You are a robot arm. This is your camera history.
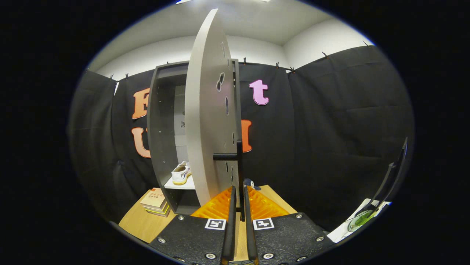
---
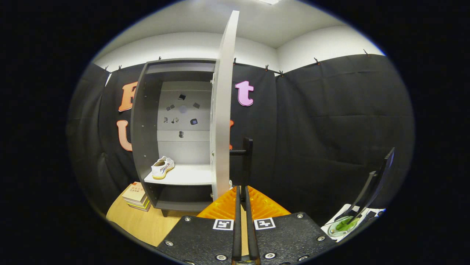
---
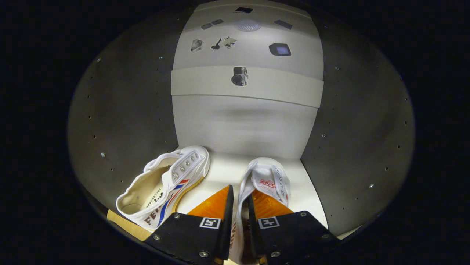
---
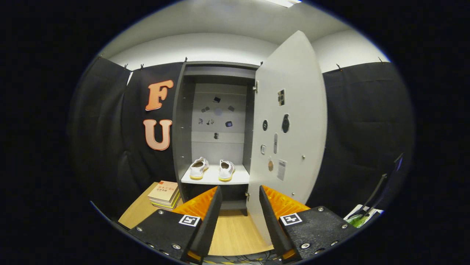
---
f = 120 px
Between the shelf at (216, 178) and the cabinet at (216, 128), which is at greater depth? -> I think the cabinet.
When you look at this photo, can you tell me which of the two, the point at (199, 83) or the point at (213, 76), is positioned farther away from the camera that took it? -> The point at (199, 83) is farther.
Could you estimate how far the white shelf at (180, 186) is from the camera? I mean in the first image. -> The white shelf at (180, 186) sits about 42.5 centimeters away.
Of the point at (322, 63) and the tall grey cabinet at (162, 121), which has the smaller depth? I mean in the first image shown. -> Going with the tall grey cabinet at (162, 121).
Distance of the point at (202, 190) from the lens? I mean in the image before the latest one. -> 18.3 centimeters from the camera.
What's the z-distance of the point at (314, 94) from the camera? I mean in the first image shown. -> 79.2 centimeters or so.
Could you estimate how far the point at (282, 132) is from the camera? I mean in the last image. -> The depth is 26.5 centimeters.
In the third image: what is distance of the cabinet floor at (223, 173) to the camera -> 23.2 centimeters, roughly.
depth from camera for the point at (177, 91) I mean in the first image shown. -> Looks like 65.0 centimeters.
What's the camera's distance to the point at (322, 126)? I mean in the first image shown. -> Close to 75.5 centimeters.
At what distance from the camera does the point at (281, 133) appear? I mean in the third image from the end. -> Roughly 107.2 centimeters from the viewpoint.
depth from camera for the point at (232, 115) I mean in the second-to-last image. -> Roughly 24.8 centimeters.
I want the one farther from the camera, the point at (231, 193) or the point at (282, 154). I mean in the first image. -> I think the point at (282, 154).
